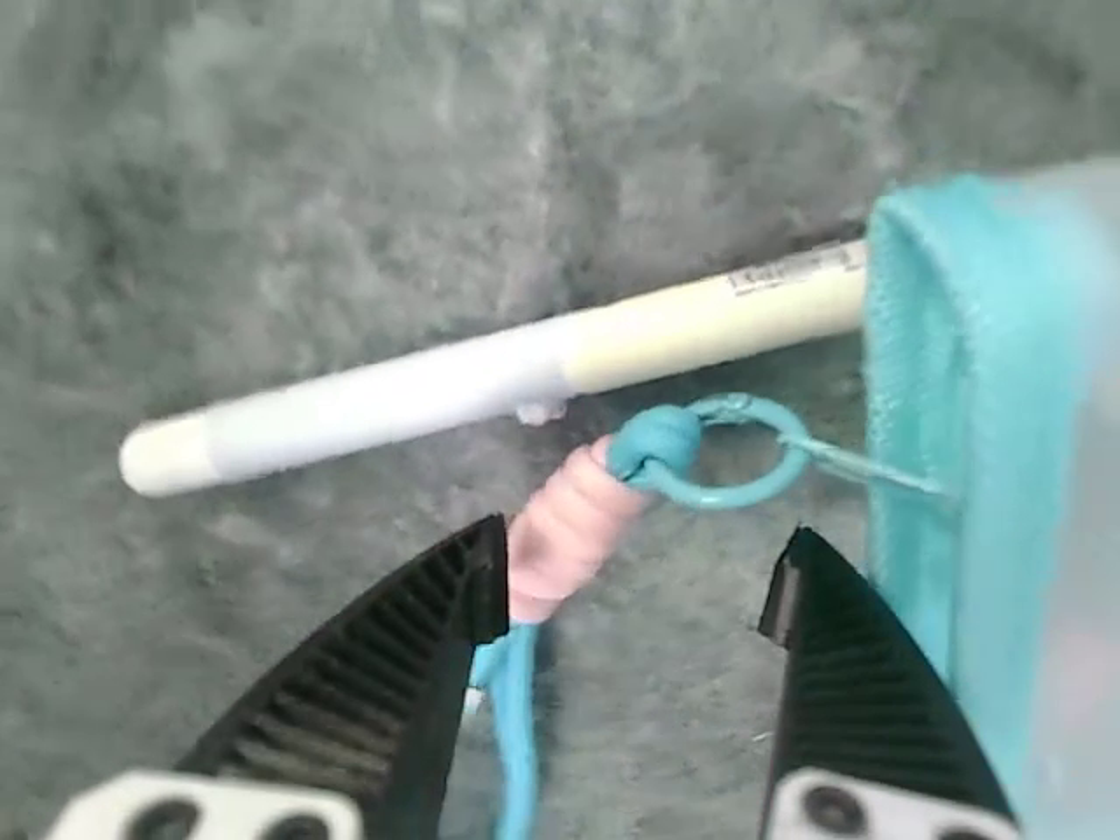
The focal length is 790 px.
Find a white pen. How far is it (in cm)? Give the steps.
Position in the image: (490, 377)
Edge pixels: (487, 334), (507, 414)
Apparent span = sqrt((507 - 487)**2 + (414 - 334)**2) = 82 px
Physical span ~ 1.2 cm
Depth = focal length * physical span / apparent span = 790 * 1.2 / 82 = 11.6 cm
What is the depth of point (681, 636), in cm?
14.6
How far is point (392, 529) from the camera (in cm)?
13.6
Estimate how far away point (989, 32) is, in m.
0.10
